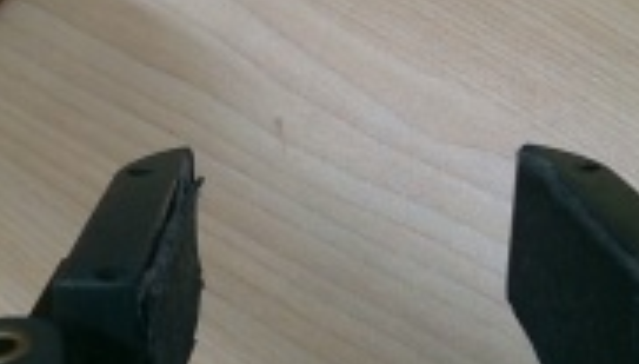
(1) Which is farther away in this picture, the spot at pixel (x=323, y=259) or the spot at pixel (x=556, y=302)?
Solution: The spot at pixel (x=323, y=259).
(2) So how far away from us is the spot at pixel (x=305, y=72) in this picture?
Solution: 21.5 cm.
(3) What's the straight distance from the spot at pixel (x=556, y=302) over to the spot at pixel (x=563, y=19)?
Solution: 15.1 cm.
